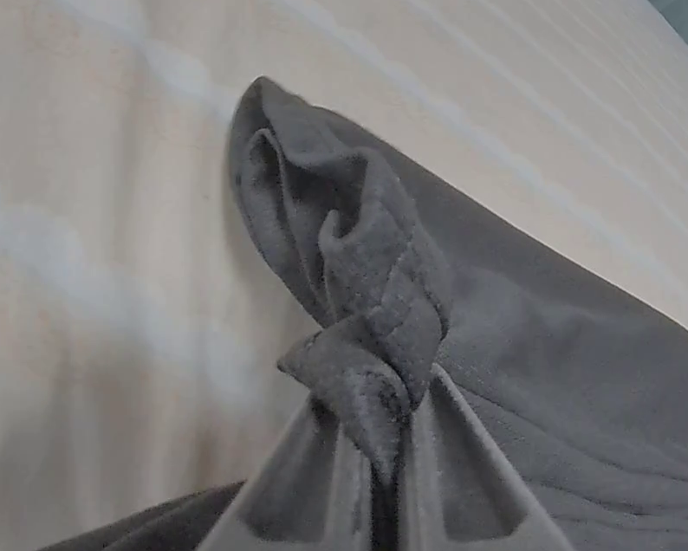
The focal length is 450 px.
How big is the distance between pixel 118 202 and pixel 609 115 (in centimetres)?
37.7

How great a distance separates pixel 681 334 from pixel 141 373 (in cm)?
28.5

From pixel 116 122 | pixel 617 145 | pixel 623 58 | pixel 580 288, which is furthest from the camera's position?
pixel 623 58

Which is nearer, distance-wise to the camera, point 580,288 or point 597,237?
point 580,288

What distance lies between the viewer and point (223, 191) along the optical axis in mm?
137

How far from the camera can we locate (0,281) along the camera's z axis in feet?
0.321

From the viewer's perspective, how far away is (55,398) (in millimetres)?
99

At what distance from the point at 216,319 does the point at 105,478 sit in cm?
4.9

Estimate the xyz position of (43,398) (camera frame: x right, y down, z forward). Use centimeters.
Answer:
(-6.9, 3.2, 9.7)

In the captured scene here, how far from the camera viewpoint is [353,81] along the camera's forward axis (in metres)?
0.183

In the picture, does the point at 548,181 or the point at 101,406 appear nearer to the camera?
the point at 101,406

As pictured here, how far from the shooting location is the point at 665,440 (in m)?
0.210

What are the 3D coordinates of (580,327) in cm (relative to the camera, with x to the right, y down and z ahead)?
(10.9, 2.9, 19.9)

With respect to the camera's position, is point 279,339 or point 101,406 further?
point 279,339

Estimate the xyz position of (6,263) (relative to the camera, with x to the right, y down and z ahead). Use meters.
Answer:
(-0.083, 0.002, 0.100)

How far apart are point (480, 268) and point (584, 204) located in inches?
4.76

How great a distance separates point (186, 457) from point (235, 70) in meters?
0.127

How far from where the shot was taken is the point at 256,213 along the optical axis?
0.429 ft

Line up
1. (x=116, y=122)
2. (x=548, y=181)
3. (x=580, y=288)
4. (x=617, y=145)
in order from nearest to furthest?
(x=116, y=122) < (x=580, y=288) < (x=548, y=181) < (x=617, y=145)

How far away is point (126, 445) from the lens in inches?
4.14

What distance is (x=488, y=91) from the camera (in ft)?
0.780

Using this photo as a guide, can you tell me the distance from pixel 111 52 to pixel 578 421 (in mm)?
232

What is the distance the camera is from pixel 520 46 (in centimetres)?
28.8
